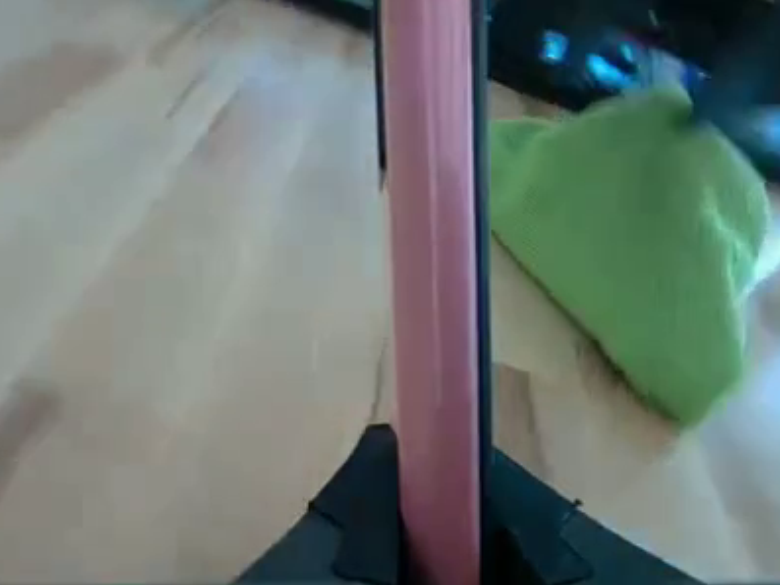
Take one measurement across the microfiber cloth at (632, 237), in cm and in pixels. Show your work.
Real size: about 10.3 cm
Opposite edges: (558, 305), (734, 146)
Size in the image = sqrt((734 - 558)^2 + (305 - 146)^2) = 237 px
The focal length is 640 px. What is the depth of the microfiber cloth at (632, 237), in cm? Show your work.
Depth = focal length * real size / size in the image = 640 * 10.3 / 237 = 27.8 cm
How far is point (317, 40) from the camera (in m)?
0.456
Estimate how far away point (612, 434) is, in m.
0.218
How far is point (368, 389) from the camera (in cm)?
20.1
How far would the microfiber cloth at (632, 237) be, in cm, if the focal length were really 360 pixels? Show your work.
Depth = focal length * real size / size in the image = 360 * 10.3 / 237 = 15.6 cm
